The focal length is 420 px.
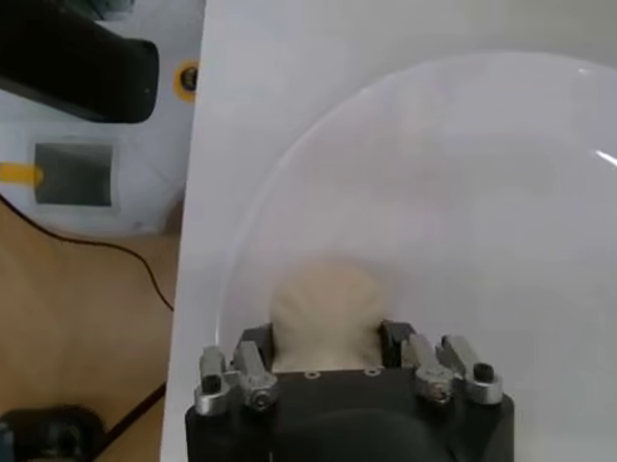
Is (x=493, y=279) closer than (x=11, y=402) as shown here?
Yes

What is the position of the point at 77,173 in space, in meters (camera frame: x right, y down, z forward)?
(-0.444, -0.110, 0.790)

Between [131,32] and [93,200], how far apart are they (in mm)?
339

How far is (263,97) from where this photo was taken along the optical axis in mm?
267

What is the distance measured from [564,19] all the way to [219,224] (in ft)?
0.824

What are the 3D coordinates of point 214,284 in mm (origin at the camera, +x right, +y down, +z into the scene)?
(-58, 33, 253)

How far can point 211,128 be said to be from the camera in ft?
0.874

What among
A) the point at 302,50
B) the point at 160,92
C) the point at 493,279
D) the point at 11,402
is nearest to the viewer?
the point at 493,279

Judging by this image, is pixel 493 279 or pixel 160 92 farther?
pixel 160 92

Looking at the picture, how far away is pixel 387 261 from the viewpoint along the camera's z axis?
245mm

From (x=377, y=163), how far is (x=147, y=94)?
2.220ft

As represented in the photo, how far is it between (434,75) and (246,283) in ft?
0.520

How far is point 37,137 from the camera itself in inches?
31.50

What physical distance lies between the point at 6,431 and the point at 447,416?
1081 mm

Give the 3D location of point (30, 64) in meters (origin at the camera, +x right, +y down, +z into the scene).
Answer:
(-0.427, -0.256, 0.633)

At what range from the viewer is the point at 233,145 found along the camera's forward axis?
0.264m

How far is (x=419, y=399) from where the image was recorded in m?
0.147

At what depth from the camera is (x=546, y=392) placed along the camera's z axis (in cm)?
23.3

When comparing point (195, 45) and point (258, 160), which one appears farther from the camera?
point (195, 45)

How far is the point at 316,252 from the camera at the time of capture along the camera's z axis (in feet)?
0.803

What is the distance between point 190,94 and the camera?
0.789 m

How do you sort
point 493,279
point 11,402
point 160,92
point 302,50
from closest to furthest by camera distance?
point 493,279, point 302,50, point 160,92, point 11,402

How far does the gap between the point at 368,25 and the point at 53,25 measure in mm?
612
